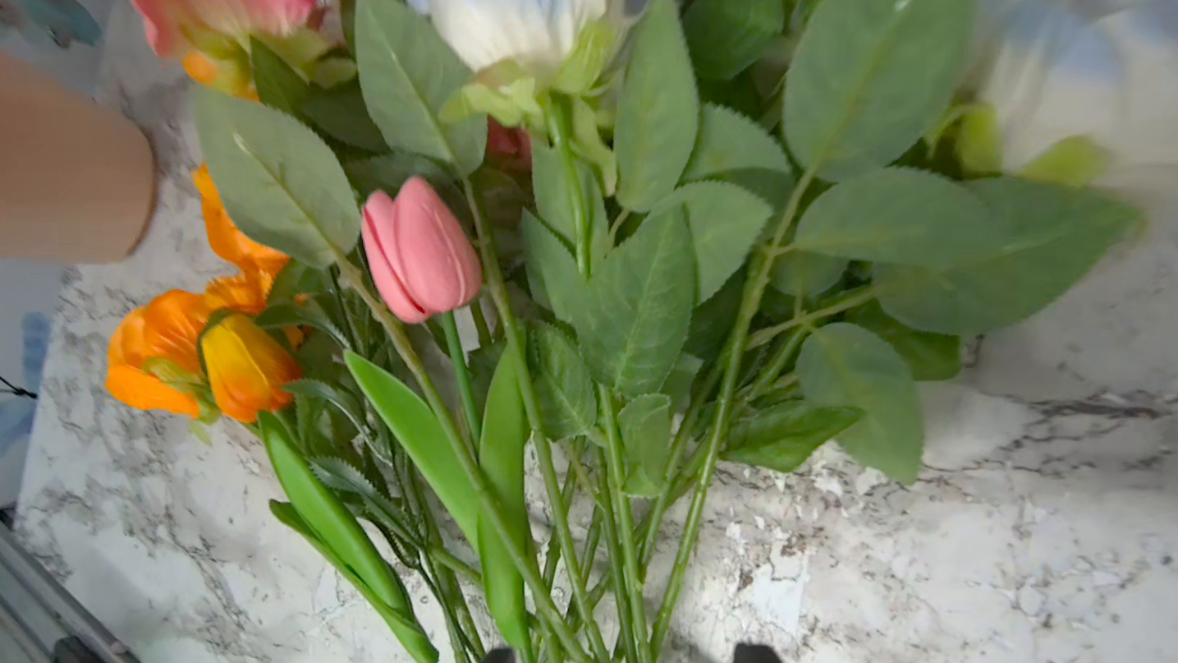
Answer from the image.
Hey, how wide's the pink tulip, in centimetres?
3.2 cm

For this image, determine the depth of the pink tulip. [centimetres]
17.4 cm

